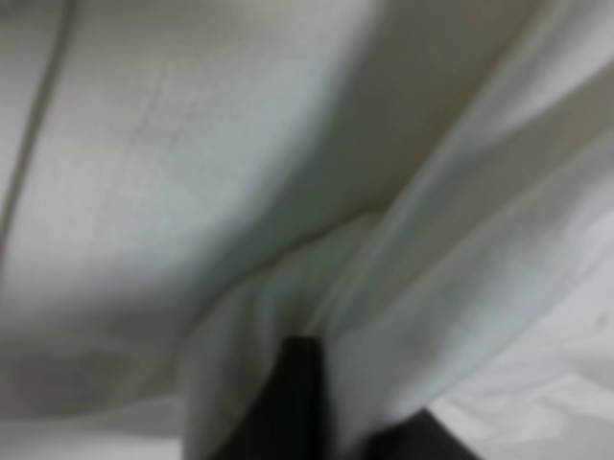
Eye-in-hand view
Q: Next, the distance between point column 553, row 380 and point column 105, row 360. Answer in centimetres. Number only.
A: 8.4
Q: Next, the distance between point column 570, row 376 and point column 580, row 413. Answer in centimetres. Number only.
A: 0.6
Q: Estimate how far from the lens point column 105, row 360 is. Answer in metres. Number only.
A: 0.112
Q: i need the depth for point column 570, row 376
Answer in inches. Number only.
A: 4.0
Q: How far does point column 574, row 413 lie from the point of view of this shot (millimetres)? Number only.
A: 101
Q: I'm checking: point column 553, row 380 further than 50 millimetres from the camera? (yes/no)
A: yes
